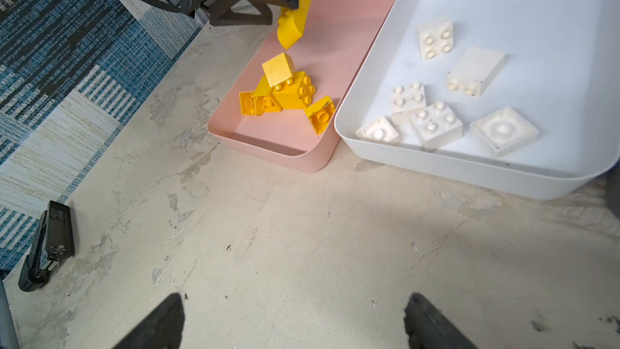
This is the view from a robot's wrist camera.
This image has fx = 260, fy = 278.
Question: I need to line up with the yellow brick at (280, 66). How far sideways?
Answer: 14 millimetres left

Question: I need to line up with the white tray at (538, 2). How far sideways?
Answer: 255 millimetres right

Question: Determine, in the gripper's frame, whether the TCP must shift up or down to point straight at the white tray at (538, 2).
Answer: Up

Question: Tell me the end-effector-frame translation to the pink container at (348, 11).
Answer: 87 millimetres right / 111 millimetres up / 390 millimetres forward

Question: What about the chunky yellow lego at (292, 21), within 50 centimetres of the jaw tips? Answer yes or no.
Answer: Yes

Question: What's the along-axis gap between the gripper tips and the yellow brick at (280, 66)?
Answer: 268 millimetres

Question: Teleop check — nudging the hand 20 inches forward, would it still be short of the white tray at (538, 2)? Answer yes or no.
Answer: No

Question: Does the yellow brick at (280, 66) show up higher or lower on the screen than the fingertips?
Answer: Higher

